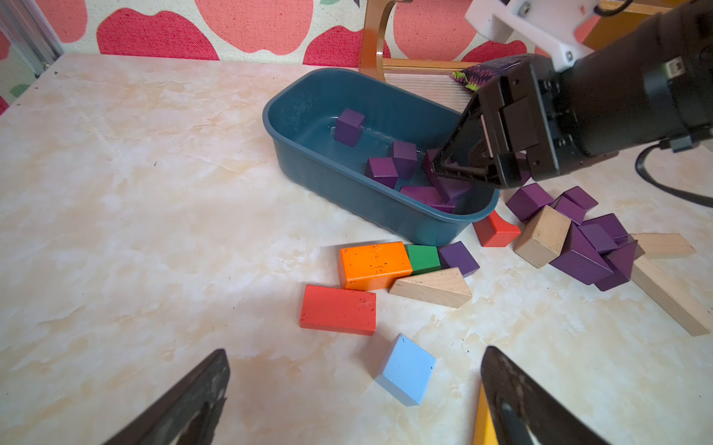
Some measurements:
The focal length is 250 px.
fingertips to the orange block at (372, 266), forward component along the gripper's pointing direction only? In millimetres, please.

Roughly 107 millimetres.

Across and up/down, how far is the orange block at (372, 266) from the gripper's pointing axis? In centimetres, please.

Right: 1.7 centimetres, down: 4.1 centimetres.

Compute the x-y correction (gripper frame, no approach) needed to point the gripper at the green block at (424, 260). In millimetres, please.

Right: 68 millimetres, down: 51 millimetres.

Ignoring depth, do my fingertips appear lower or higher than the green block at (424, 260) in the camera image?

Lower.

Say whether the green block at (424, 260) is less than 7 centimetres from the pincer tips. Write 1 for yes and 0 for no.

0

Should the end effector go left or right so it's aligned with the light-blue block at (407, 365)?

Right.

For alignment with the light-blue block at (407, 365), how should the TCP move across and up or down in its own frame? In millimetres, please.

Right: 37 millimetres, down: 73 millimetres.

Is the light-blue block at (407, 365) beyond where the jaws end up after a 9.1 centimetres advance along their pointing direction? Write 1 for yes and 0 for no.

0

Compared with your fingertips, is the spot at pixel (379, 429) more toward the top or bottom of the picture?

Bottom.

